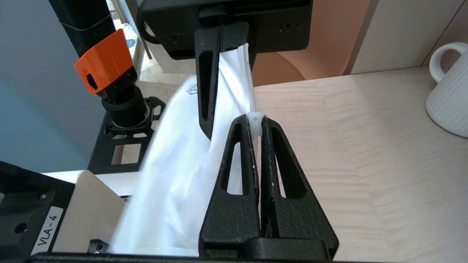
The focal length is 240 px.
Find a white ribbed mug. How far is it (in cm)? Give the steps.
Position in the image: (449, 106)
Edges: (446, 44), (446, 130)
Span in the image = 130 − 44 = 86 px
True span ≈ 12.2 cm
Distance from the camera = focal length × true span ÷ span in the image = 240 × 12.2 ÷ 86 = 34.0 cm
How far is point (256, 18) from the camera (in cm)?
15.6
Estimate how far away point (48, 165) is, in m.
1.010
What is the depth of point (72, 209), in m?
0.228
